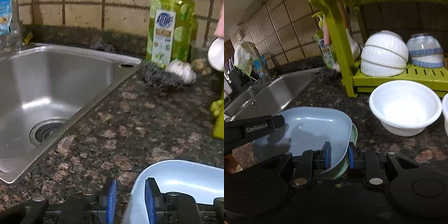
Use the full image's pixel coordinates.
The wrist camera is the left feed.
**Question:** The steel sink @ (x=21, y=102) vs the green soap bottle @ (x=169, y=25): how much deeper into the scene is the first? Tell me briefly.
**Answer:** 0.259 meters farther.

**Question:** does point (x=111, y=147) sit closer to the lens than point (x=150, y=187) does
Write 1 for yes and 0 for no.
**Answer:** 0

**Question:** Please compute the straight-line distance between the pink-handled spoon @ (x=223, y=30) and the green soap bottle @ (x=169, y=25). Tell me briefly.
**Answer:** Somewhere around 0.228 meters.

